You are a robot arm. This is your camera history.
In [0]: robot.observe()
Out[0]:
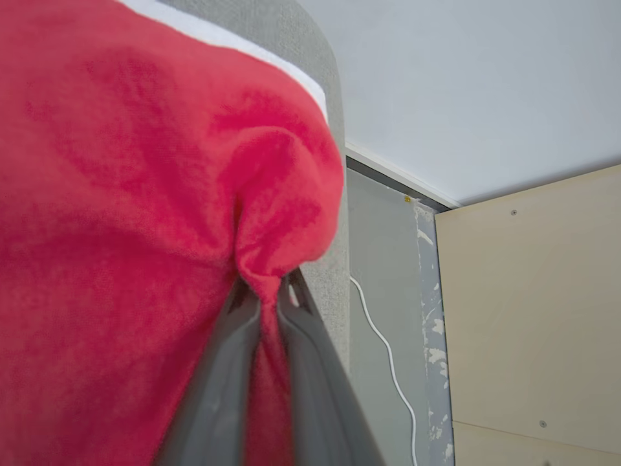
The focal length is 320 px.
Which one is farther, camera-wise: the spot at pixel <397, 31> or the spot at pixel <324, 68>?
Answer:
spot at pixel <397, 31>
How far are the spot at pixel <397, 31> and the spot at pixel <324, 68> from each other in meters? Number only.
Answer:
0.245
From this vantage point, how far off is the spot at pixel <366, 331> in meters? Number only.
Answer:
0.721
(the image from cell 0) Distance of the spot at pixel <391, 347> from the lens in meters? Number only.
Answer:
0.755
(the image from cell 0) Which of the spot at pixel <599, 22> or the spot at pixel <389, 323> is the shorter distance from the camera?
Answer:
spot at pixel <599, 22>
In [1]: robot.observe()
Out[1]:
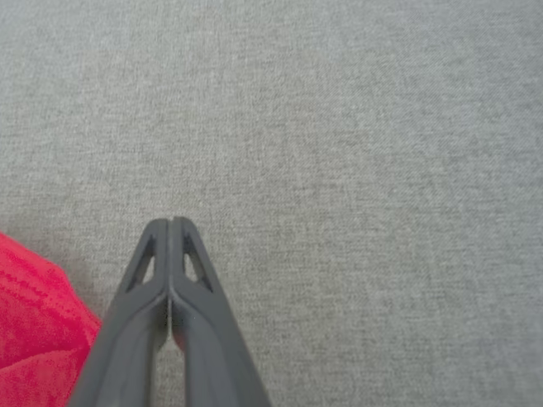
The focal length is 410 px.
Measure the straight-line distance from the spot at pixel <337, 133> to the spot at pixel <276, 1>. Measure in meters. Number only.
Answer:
0.085
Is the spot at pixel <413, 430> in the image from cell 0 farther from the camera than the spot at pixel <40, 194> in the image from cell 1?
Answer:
yes
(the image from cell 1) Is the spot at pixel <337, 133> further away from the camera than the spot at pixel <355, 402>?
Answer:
yes
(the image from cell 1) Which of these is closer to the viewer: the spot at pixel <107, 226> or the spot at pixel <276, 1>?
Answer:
spot at pixel <107, 226>
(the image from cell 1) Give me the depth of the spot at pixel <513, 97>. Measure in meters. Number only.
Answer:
0.176
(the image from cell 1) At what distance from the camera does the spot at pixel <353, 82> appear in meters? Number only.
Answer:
0.180
